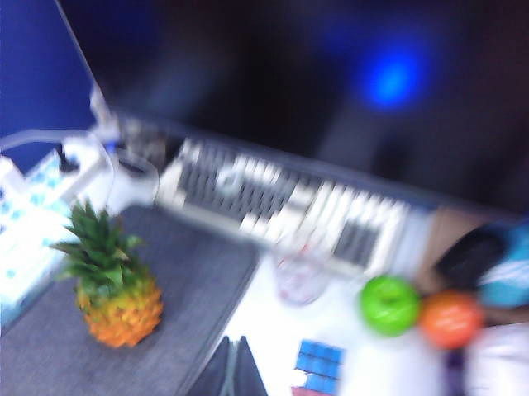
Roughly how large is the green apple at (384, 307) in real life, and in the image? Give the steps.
Real span ≈ 8.2 cm
Opposite edges: (366, 321), (412, 287)
Span in the image = √((412 - 366)² + (321 - 287)²) = 57 px
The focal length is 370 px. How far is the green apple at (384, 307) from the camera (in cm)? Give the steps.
Distance from the camera = focal length × real span / span in the image = 370 × 8.2 / 57 = 53.2 cm
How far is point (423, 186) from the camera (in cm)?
47.3
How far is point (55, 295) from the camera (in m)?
0.591
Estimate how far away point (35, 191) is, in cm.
73.0
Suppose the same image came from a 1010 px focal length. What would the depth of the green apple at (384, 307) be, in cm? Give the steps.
Distance from the camera = focal length × real span / span in the image = 1010 × 8.2 / 57 = 145.3 cm
